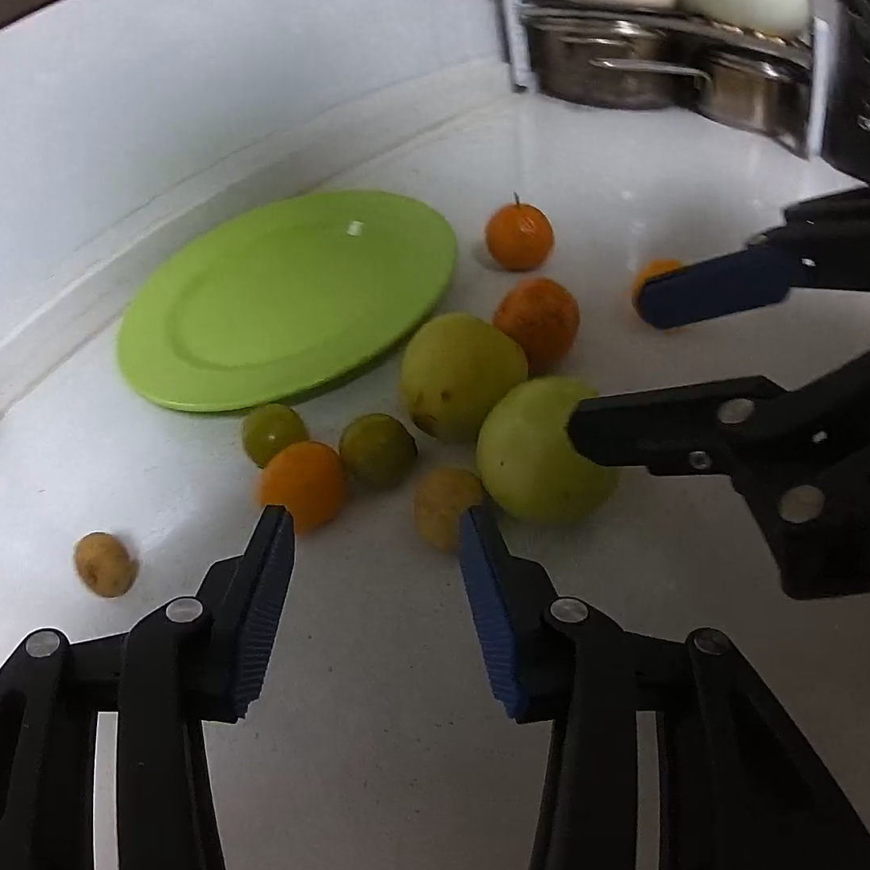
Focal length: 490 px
Would pushing the brownish fruit at (105, 564) to the left, as seen from the camera, move it toward the small green citrus at (378, 451)?
no
To put the brownish fruit at (105, 564) at the image centre by sliding the object itself, should it move right or left?
right
If the small orange at (303, 484) were slid sideways to the farther side edge of the photo, which edge would it reach, right or left?
right
Looking from the camera, where would a wedge on the small orange at (303, 484) stop it from drifting sideways into the small yellowish fruit at (443, 507), right or left?
right
